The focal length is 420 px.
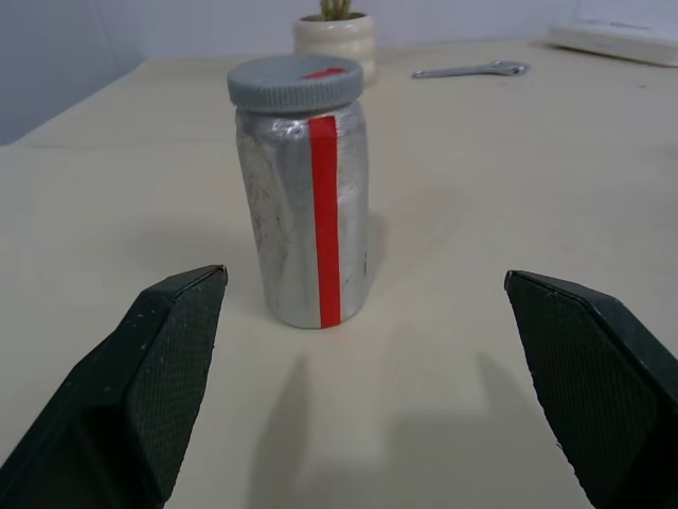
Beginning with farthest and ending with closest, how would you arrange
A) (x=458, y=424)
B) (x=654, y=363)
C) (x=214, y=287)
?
(x=458, y=424) → (x=214, y=287) → (x=654, y=363)

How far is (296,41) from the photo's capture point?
0.49 meters

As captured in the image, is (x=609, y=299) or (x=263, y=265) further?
(x=263, y=265)

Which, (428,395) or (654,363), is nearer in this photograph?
(654,363)

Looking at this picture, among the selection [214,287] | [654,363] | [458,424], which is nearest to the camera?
[654,363]

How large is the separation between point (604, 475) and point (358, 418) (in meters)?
0.10

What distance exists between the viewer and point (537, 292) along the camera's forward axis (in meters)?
0.09

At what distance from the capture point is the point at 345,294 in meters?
0.19

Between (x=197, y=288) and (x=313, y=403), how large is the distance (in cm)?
9.9

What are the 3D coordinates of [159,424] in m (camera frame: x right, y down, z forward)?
(-0.028, 0.027, 0.065)

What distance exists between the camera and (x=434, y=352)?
0.18 m

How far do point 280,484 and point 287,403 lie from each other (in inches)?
1.25

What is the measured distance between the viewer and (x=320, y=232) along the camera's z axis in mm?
170

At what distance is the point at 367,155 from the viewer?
0.17 m

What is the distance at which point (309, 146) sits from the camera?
0.15 meters

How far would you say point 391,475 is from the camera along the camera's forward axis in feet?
0.46

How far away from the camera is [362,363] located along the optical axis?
18.2 centimetres

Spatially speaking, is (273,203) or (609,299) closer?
(609,299)

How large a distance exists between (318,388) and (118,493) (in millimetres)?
115

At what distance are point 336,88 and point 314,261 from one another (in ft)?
0.23

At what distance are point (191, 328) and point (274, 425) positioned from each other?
9.4 centimetres

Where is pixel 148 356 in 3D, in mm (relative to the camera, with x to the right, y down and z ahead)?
(-29, 15, 63)

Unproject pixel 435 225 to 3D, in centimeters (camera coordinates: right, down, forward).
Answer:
(6.0, -2.0, 26.4)
